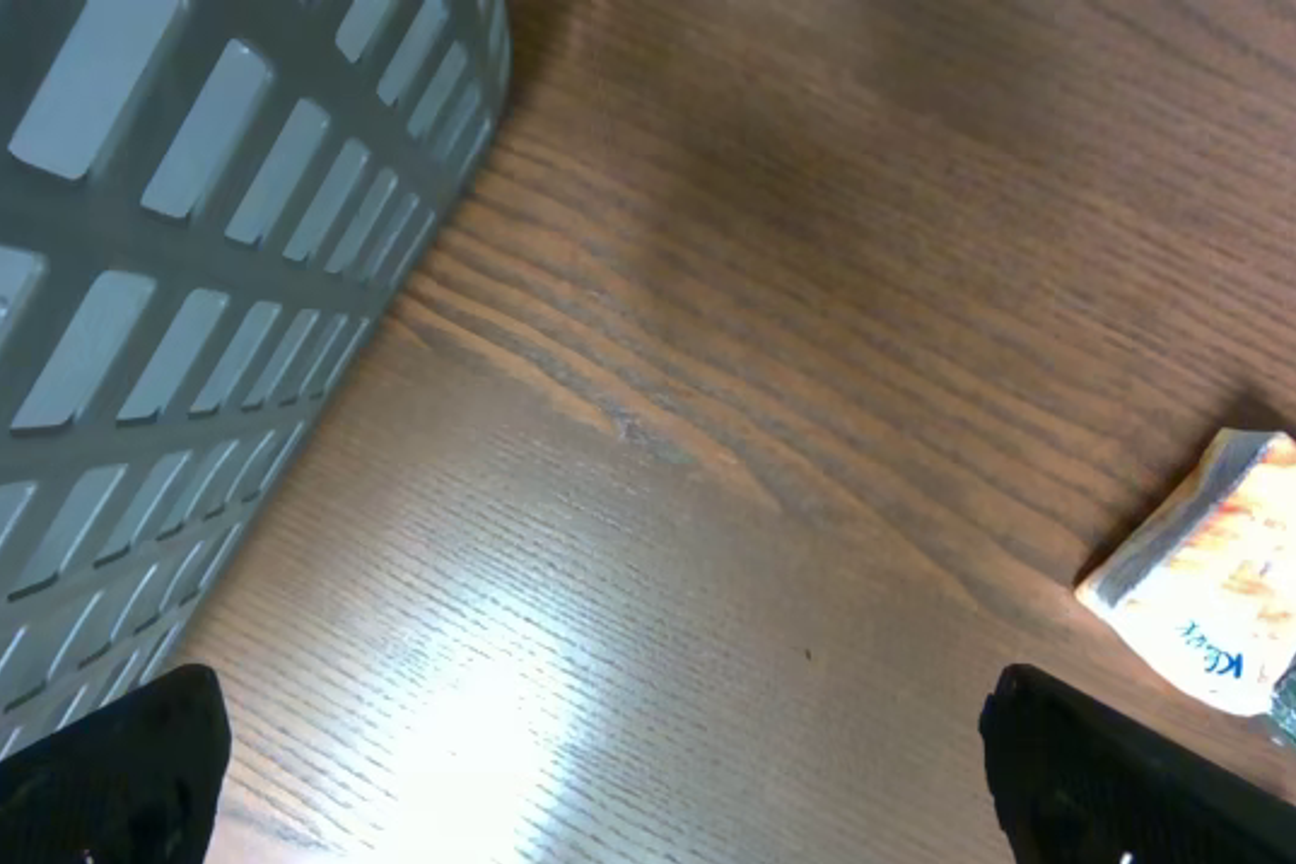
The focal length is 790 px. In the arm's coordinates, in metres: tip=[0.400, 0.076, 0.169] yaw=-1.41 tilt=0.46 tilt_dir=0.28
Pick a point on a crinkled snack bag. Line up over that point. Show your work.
Crinkled snack bag: at (1236, 568)
Spot straight below the gripper: (624, 532)
Error right in the picture ≈ 0.184 m
Error up in the picture ≈ -0.006 m
Picture right, in the arm's axes = (cos(yaw), sin(yaw)) = (cos(-1.41), sin(-1.41)) = (0.160, -0.987)
Picture up, in the arm's axes = (-sin(yaw), cos(yaw)) = (0.987, 0.160)
Move = error right * picture right + error up * picture up = 0.184 * (0.160, -0.987) + (-0.006) * (0.987, 0.160) = (0.024, -0.183) m
Target = tip + move = (0.400, 0.076) + (0.024, -0.183) = (0.424, -0.107) m
Length of the move = sqrt(0.024^2 + (-0.183)^2) = 0.185 m
Lined up to begin with (within 0.02 m)? 0.185 >= 0.02, so no
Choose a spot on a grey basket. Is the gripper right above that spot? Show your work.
Grey basket: at (143, 179)
Spot straight below the gripper: (624, 532)
Error right in the picture ≈ -0.068 m
Error up in the picture ≈ 0.071 m
Picture right, in the arm's axes = (cos(yaw), sin(yaw)) = (cos(-1.41), sin(-1.41)) = (0.160, -0.987)
Picture up, in the arm's axes = (-sin(yaw), cos(yaw)) = (0.987, 0.160)
Move = error right * picture right + error up * picture up = -0.068 * (0.160, -0.987) + 0.071 * (0.987, 0.160) = (0.059, 0.078) m
Target = tip + move = (0.400, 0.076) + (0.059, 0.078) = (0.459, 0.154) m
Length of the move = sqrt(0.059^2 + 0.078^2) = 0.098 m
Lined up (within 0.02 m)? 0.098 >= 0.02, so no
